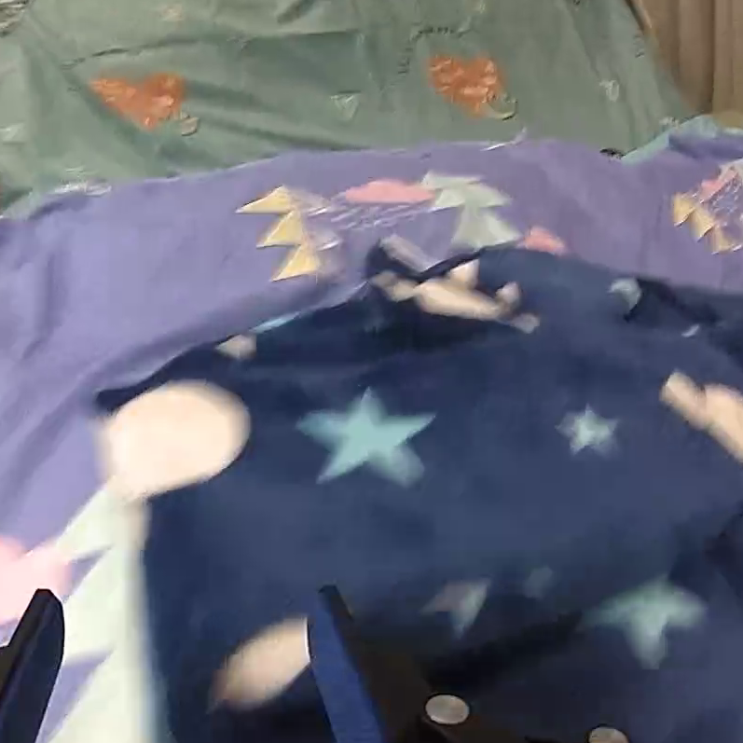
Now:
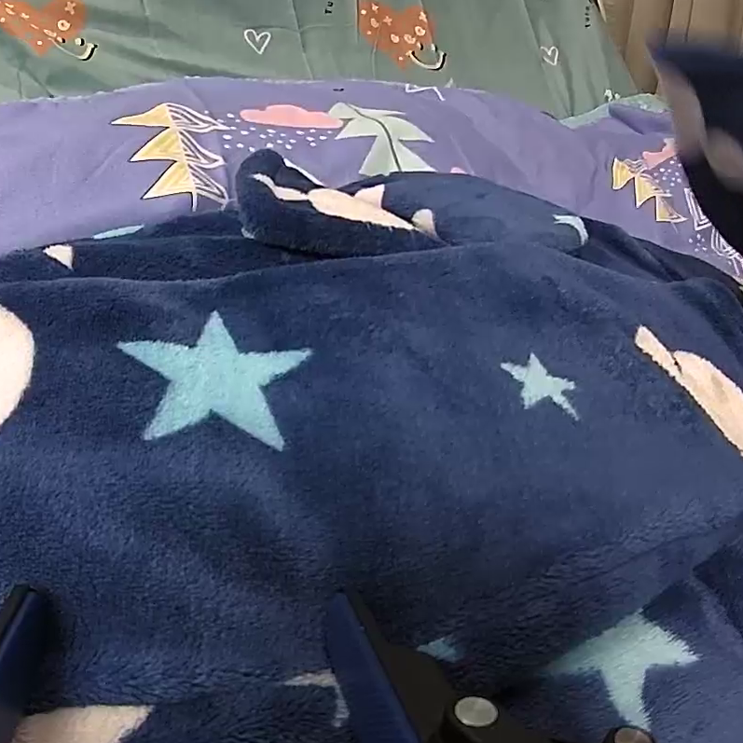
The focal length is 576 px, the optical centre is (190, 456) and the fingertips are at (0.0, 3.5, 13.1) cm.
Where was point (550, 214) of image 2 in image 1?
[608, 281]
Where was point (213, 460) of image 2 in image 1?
[366, 493]
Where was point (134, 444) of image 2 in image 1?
[312, 485]
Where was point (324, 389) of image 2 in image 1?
[441, 441]
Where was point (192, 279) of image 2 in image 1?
[346, 365]
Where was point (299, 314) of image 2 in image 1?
[423, 389]
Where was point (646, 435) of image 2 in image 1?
[667, 458]
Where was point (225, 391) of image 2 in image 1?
[375, 446]
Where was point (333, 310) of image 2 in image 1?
[446, 385]
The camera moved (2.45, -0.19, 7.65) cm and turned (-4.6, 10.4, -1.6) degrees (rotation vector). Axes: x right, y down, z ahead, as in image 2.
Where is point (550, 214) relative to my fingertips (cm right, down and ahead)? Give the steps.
Same point in image 1: (608, 281)
Lens distortion: too large to triangulate
Depth by eye ≈ 23.7 cm
Right of the camera ≈ 18.7 cm
Down from the camera ≈ -12.6 cm
Offset = (right, down, depth) − fingertips = (18.7, -12.6, 23.7) − (0.0, 3.5, 13.1) = (18.7, -16.1, 10.6) cm
Between the fingers? no
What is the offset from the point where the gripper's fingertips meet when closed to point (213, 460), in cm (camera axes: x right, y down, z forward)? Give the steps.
Same point in image 1: (366, 493)
Lens distortion: too large to triangulate
Depth by eye ≈ 13.6 cm
Right of the camera = (x − centre x) × depth ÷ focal length = (213 − 190) × 13.6 ÷ 576 = 0.5 cm
Down from the camera = (y − centre y) × depth ÷ focal length = (460 − 456) × 13.6 ÷ 576 = 0.1 cm
Offset = (right, down, depth) − fingertips = (0.5, 0.1, 13.6) − (0.0, 3.5, 13.1) = (0.5, -3.4, 0.5) cm
Between the fingers? no
